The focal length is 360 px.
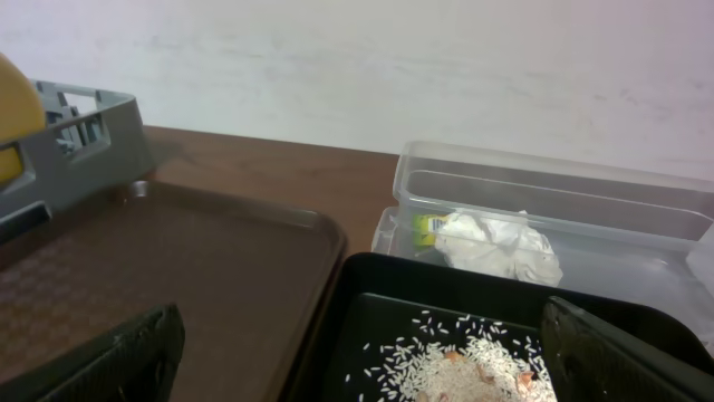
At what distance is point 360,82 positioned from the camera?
56.8cm

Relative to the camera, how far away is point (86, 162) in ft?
1.346

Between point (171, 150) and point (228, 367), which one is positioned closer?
point (228, 367)

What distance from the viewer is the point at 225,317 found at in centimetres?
30.0

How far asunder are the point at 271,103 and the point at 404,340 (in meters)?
0.451

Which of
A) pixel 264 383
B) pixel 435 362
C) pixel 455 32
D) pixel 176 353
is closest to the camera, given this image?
pixel 176 353

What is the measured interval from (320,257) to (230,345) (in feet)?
0.413

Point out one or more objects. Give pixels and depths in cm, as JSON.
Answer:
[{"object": "crumbs", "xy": [469, 363], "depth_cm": 27.6}, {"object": "black tray", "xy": [379, 278], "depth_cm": 32.6}, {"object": "wrapper", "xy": [430, 227], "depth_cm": 37.2}, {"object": "napkin", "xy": [498, 246], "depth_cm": 33.4}, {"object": "tub", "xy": [558, 191], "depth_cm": 38.4}]

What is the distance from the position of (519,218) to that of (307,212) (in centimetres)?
22.4

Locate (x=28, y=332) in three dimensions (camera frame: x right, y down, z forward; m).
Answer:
(-0.248, 0.101, 0.273)

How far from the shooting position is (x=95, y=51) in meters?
0.602

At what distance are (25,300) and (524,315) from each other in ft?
1.378

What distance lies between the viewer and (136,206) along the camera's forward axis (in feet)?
1.400

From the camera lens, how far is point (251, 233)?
0.399 m

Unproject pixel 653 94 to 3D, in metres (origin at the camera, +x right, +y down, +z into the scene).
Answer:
(0.435, -0.152, 0.521)

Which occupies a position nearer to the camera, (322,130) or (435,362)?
(435,362)

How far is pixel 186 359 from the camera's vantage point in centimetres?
26.5

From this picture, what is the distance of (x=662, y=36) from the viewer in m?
0.485
